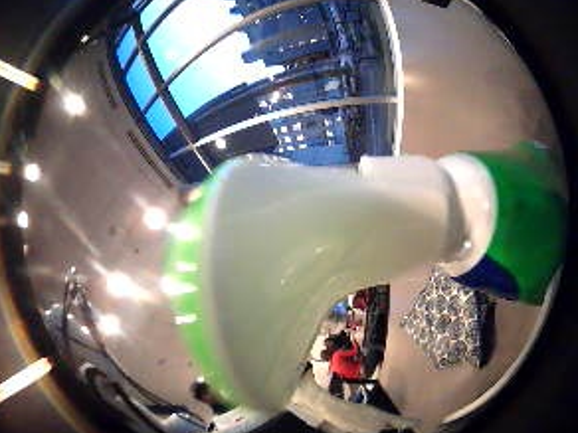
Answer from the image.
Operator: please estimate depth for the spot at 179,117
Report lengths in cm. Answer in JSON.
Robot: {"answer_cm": 184.5}
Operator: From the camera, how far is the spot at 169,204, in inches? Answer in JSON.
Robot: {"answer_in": 106.0}
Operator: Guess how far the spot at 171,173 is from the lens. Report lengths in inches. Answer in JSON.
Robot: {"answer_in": 104.5}
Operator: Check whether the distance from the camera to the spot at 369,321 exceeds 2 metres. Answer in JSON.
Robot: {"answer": false}
